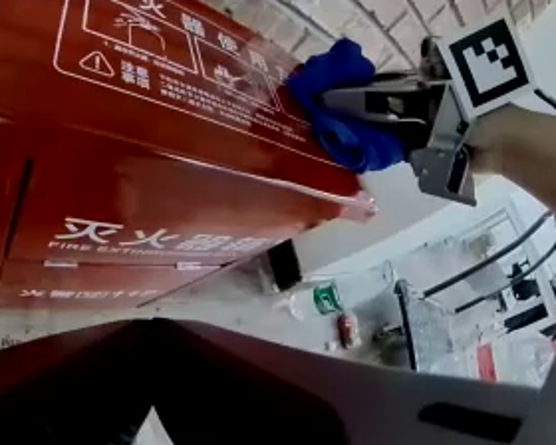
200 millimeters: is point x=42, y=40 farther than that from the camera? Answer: No.
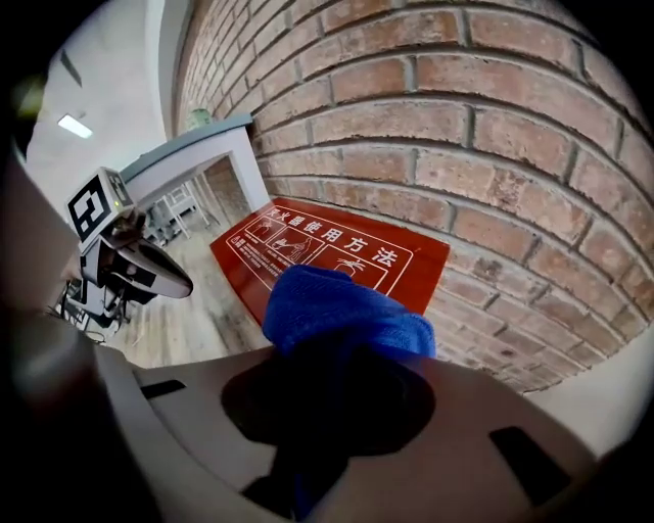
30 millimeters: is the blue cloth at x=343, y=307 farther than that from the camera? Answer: Yes.
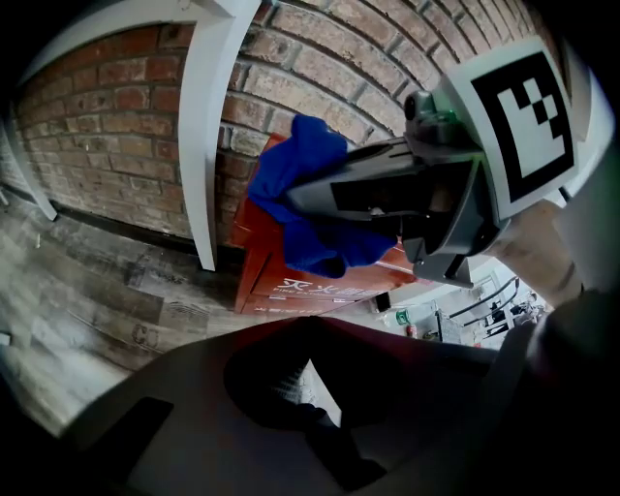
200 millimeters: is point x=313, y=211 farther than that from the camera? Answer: No.
